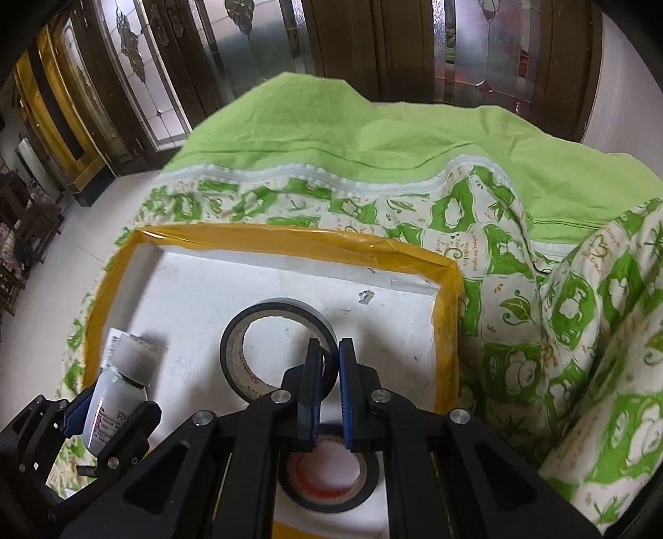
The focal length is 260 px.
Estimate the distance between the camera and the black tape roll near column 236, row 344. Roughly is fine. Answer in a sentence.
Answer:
The distance between the lens and the black tape roll near column 236, row 344 is 0.12 m.
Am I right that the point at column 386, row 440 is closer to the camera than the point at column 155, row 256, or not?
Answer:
Yes.
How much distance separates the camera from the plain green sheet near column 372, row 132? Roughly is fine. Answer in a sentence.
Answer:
The distance from the camera to the plain green sheet near column 372, row 132 is 0.26 m.
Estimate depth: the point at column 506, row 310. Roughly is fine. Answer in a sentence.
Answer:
The point at column 506, row 310 is at a depth of 0.12 m.
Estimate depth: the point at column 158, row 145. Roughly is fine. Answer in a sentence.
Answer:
Measured from the camera, the point at column 158, row 145 is 1.28 m away.
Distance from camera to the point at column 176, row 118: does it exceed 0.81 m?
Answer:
Yes.
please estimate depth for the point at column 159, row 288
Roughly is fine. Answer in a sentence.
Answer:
Looking through the camera, the point at column 159, row 288 is about 0.22 m away.
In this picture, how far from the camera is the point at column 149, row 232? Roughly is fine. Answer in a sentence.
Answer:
The point at column 149, row 232 is at a depth of 0.20 m.
